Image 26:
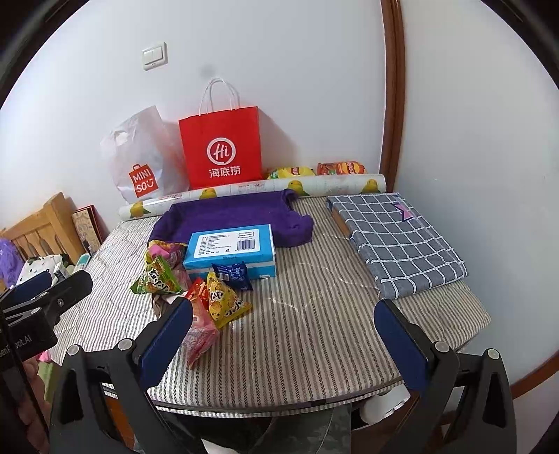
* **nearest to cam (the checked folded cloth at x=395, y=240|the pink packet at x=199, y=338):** the pink packet
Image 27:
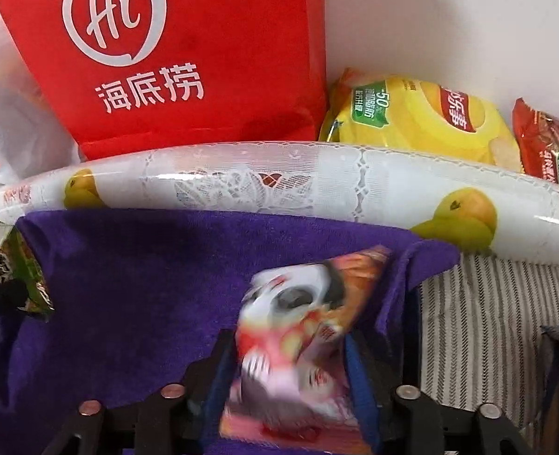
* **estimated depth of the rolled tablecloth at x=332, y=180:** 5.5 inches
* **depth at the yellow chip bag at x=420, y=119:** 6.9 inches
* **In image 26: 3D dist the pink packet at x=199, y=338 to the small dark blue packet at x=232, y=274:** 4.8 inches
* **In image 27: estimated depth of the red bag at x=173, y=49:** 5.4 inches
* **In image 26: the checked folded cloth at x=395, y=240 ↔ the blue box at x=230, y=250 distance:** 12.8 inches
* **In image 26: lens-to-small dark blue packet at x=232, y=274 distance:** 13.0 inches
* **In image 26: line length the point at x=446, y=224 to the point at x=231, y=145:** 25.9 inches
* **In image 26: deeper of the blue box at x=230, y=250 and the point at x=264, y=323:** the blue box at x=230, y=250
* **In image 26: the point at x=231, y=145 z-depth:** 21.9 inches
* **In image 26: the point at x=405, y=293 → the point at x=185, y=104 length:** 30.3 inches
